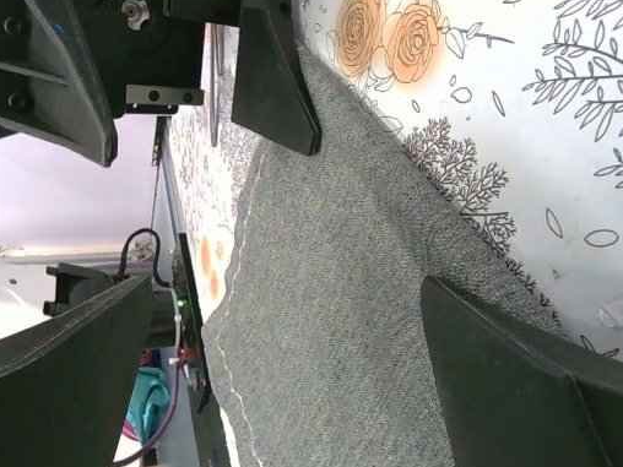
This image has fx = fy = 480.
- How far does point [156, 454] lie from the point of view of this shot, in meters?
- 0.835 m
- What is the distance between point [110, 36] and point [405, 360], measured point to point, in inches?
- 7.7 in
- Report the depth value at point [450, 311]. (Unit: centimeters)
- 12.5 cm
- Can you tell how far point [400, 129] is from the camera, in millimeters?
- 174 mm
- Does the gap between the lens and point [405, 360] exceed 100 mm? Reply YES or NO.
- YES
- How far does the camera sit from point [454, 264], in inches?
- 5.8 in
